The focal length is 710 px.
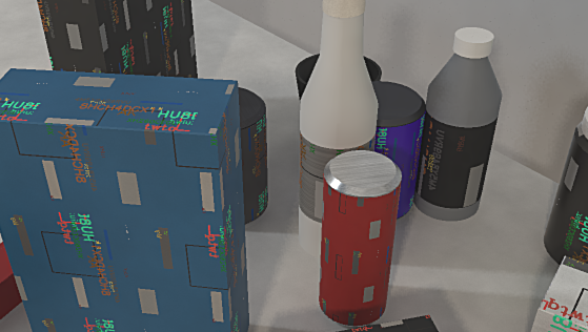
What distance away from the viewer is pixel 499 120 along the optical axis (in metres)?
0.92

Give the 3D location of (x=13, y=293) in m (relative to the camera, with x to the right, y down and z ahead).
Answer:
(-0.225, 0.102, 0.551)

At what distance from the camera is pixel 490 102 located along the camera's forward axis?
0.59 m

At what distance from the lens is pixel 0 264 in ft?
1.81

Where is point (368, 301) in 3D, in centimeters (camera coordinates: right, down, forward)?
(5.5, 10.1, 52.7)

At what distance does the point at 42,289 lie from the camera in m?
0.46

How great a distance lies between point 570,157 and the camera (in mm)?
565

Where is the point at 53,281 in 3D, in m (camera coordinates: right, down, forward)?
(-0.159, 0.076, 0.456)

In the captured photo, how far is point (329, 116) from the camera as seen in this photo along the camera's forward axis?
0.53m

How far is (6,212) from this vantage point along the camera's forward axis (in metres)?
0.43

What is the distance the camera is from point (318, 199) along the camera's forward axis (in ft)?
1.88

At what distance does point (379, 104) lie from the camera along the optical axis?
0.61 meters
